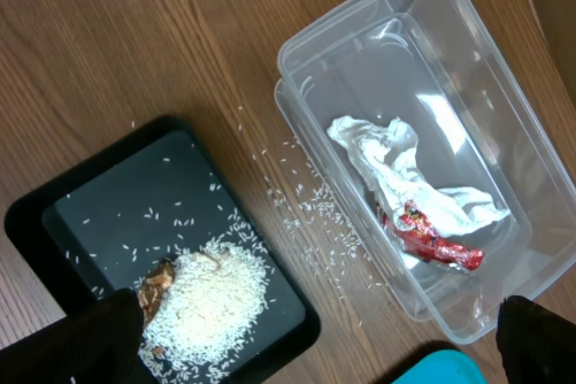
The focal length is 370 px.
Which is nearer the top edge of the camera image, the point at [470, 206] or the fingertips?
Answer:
the point at [470, 206]
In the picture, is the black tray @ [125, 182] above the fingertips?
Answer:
yes
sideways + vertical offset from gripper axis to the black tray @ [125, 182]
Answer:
left 20.0 cm, down 9.7 cm
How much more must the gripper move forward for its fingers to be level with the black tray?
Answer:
26.6 cm
